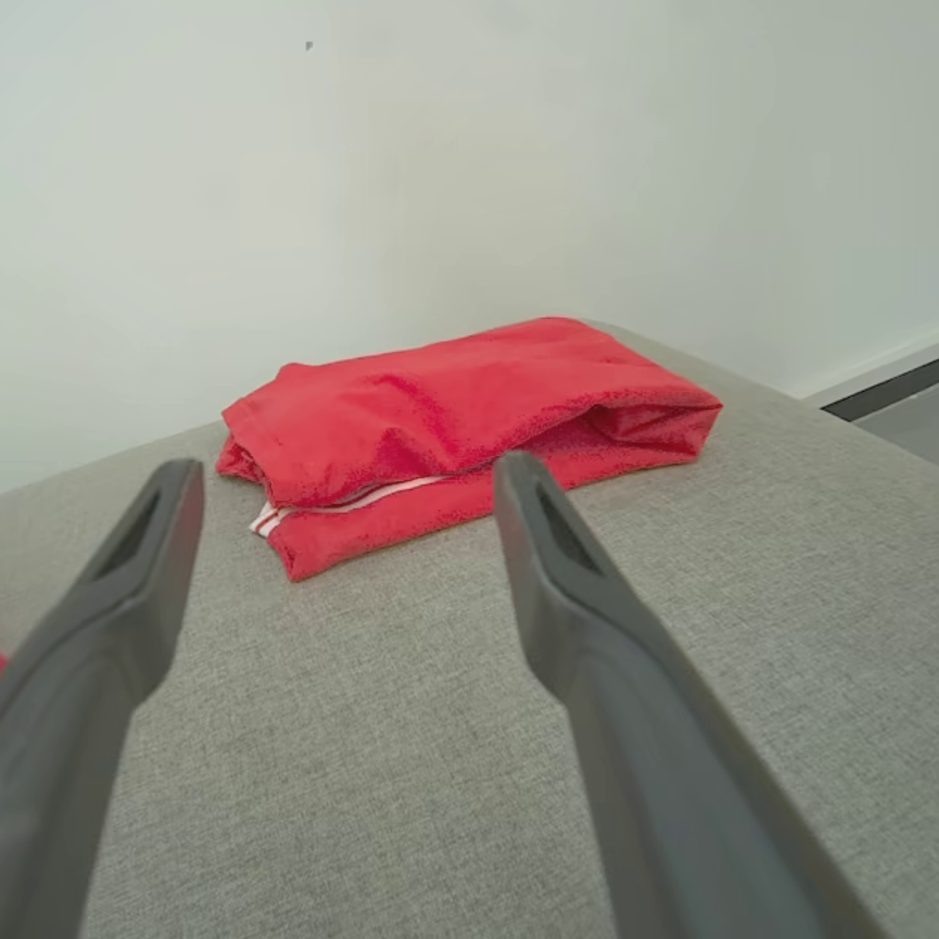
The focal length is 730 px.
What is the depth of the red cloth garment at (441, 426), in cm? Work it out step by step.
Real size ≈ 18.3 cm
Opposite edges: (258, 483), (653, 362)
Apparent size = sqrt((653 - 258)^2 + (483 - 362)^2) = 413 px
Distance from the camera = focal length * real size / apparent size = 730 * 18.3 / 413 = 32.3 cm
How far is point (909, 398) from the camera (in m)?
0.825
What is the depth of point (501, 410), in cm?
31.5
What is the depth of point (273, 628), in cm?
26.8
